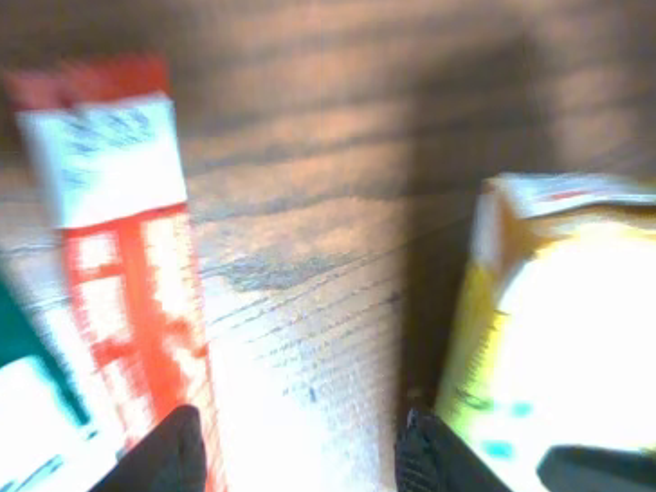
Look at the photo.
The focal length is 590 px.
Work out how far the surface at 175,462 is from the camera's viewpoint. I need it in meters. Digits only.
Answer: 0.08
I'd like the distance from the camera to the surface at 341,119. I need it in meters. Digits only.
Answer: 0.16
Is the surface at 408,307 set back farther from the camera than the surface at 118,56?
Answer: yes
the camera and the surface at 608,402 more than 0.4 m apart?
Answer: no
